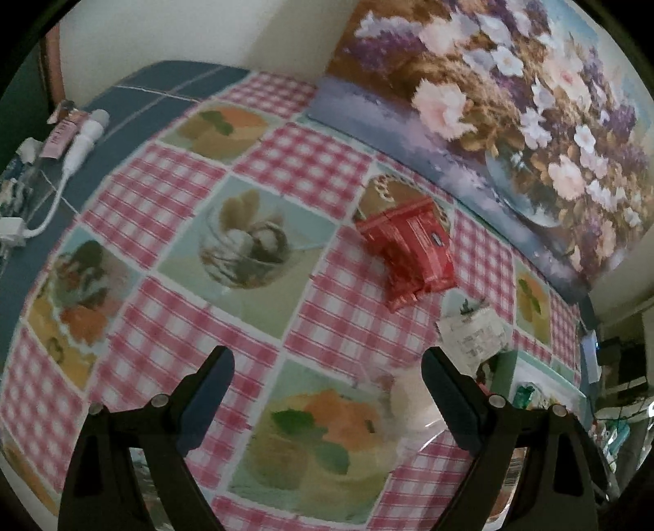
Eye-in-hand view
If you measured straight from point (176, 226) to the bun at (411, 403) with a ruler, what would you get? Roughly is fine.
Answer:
~23 cm
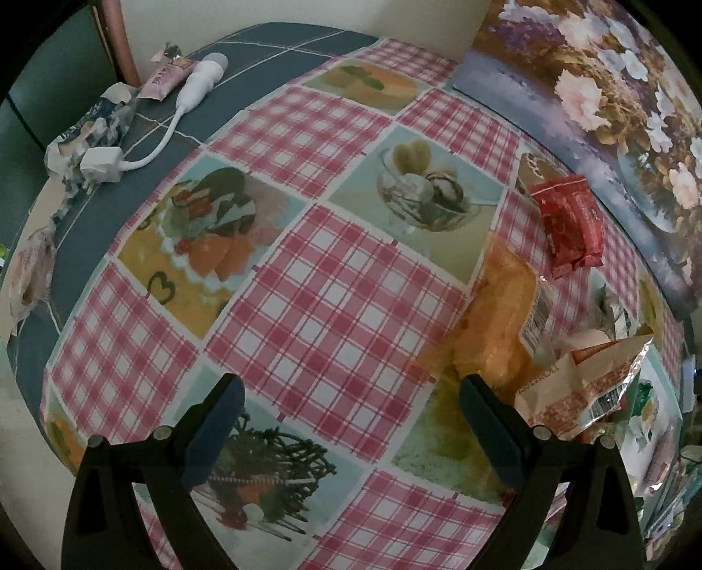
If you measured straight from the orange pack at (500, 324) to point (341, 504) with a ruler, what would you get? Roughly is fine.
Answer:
~13 cm
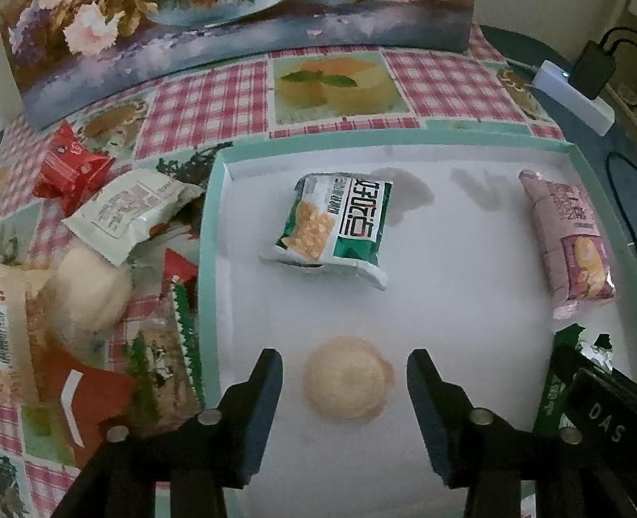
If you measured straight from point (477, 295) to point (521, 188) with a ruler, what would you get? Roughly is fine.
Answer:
~10 cm
